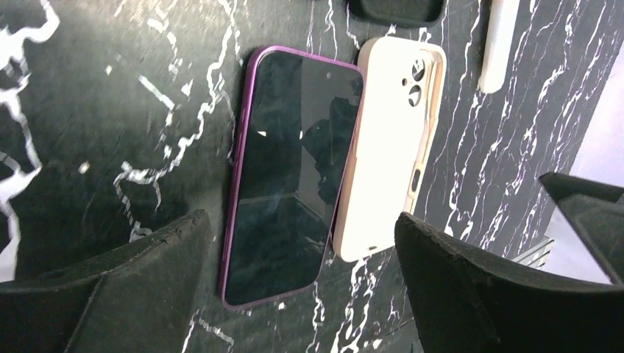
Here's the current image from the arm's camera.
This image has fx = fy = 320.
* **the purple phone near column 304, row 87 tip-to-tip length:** 14.7 cm
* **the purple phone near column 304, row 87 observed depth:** 16.1 cm
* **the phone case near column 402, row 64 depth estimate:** 20.9 cm
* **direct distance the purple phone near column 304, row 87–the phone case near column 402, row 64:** 8.5 cm
